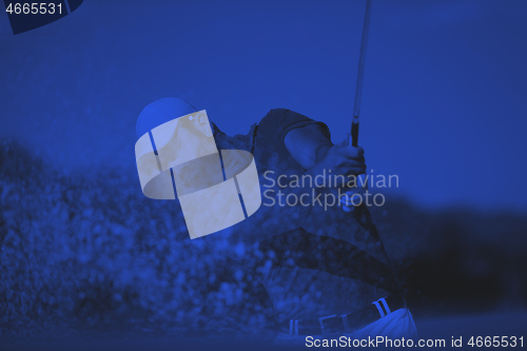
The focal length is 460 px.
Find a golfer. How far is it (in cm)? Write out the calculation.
Location: (312, 235)
Endpoints: (181, 100), (371, 336)
Apparent size = sqrt((371 - 181)**2 + (336 - 100)**2) = 303 px
True size ~ 80.0 cm
Distance from the camera = focal length * true size / apparent size = 460 * 80.0 / 303 = 121.5 cm
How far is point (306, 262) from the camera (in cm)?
124.5
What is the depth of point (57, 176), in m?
1.503
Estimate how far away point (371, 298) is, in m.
1.158
